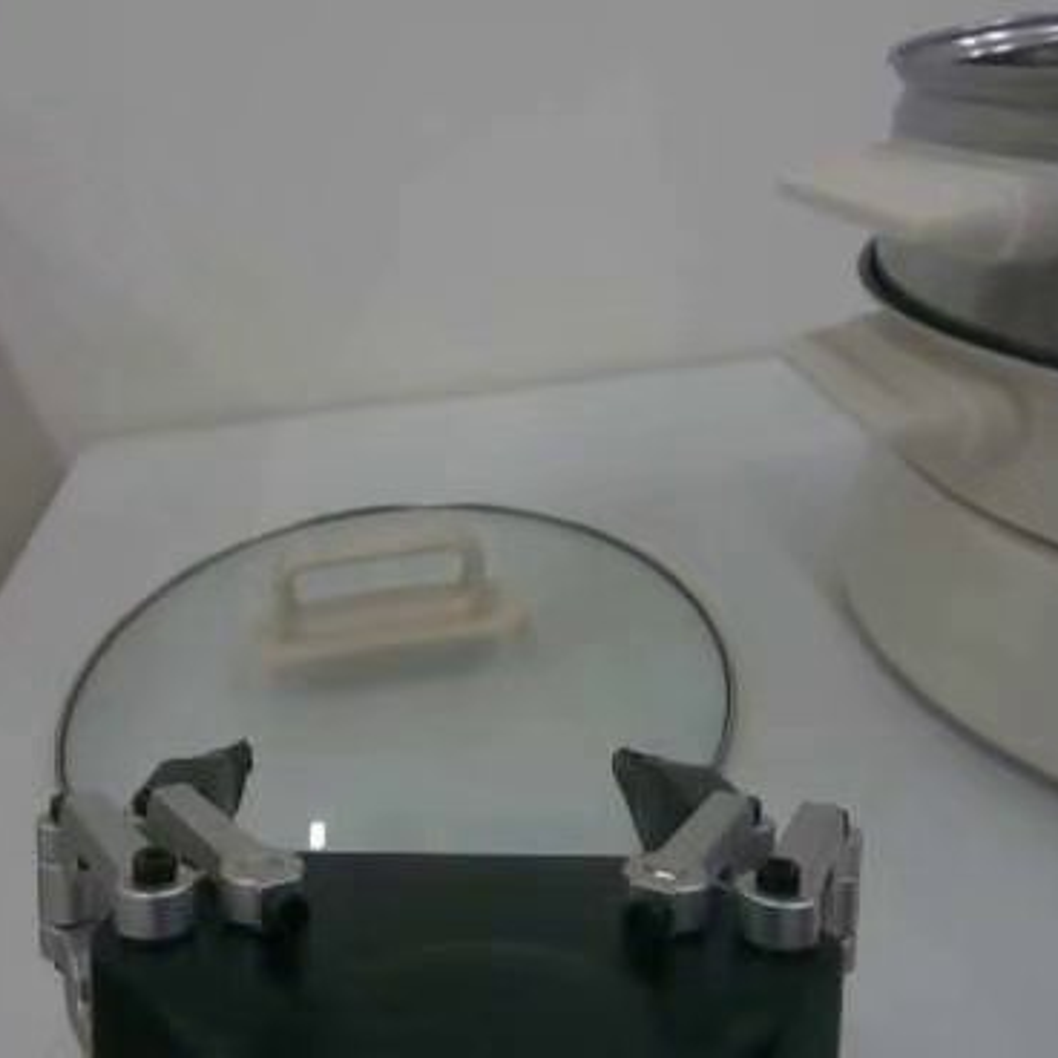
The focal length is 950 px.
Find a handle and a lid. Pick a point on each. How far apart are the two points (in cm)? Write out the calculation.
Handle: pixel (984, 208), depth ~ 24.0 cm
Lid: pixel (435, 651), depth ~ 41.6 cm
Difference across the image ~ 19.1 cm
Depth difference = 41.6 - 24.0 = 17.6 cm
Straight-line distance = sqrt(difference across the image**2 + depth difference**2) = sqrt(19.1**2 + 17.6**2) = 26.0 cm
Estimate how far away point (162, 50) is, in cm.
55.4
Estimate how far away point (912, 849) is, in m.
0.31
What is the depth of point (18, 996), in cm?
29.4
